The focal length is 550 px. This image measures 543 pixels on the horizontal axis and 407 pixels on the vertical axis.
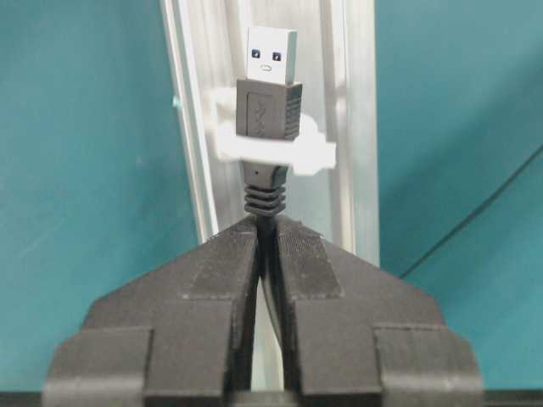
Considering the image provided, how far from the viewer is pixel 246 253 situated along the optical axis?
0.367 ft

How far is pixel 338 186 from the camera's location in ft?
0.61

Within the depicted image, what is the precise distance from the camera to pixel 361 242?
0.19 metres

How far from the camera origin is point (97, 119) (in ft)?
0.58

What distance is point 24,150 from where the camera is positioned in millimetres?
172

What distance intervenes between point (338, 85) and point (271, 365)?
106 millimetres

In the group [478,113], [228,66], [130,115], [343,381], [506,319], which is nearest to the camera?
[343,381]

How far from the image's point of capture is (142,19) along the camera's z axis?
0.564ft

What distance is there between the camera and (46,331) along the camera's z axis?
0.639 ft

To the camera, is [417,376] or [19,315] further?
[19,315]

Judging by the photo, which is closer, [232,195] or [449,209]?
[232,195]

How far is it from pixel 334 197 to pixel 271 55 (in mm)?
67

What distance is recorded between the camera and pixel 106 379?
2.57 inches

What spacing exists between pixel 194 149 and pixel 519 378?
23.0 cm

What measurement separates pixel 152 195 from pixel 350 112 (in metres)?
0.07

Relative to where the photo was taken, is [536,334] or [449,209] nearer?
[449,209]

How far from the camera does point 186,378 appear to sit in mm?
66

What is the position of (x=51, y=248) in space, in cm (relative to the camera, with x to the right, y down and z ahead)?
(-7.3, 1.2, 18.5)

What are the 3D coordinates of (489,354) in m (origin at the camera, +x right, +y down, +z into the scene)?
(0.114, 0.074, 0.284)

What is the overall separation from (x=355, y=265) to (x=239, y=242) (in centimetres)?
2.9

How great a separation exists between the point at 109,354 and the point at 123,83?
125 millimetres

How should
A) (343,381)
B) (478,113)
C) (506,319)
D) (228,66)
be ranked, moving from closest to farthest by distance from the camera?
(343,381) → (228,66) → (478,113) → (506,319)

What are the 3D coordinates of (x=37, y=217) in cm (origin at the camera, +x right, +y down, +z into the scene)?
(-7.6, 0.2, 18.0)
